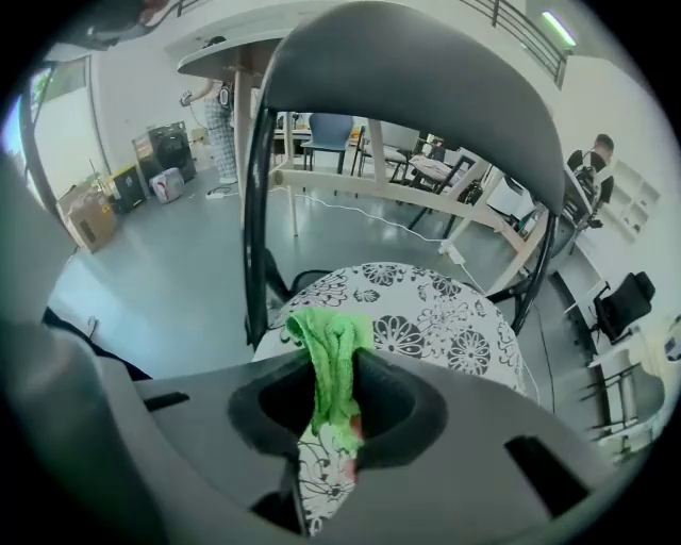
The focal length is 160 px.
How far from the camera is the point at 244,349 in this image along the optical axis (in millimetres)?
523

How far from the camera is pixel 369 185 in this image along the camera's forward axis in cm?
49.4

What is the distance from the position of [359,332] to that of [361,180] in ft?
1.67

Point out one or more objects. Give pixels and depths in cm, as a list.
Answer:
- seat (427, 319): 21.2 cm
- cloth (334, 362): 9.4 cm

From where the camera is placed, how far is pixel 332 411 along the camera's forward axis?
8.8 cm

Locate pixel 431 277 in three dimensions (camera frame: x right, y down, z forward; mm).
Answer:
(160, 12, 258)

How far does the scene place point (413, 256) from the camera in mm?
958

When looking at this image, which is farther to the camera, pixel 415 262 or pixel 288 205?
pixel 288 205

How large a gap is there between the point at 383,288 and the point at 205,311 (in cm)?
76.9

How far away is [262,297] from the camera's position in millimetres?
146

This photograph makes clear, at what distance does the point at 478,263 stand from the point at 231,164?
8.472 ft

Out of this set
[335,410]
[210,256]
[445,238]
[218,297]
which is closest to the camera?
[335,410]

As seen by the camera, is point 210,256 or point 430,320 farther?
point 210,256

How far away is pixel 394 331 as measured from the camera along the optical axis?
0.20 meters

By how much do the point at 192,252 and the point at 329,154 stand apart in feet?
7.91

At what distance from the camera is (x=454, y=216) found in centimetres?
101.8

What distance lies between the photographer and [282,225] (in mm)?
1011

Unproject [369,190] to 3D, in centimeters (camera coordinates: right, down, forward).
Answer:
(10.1, -27.2, 50.6)
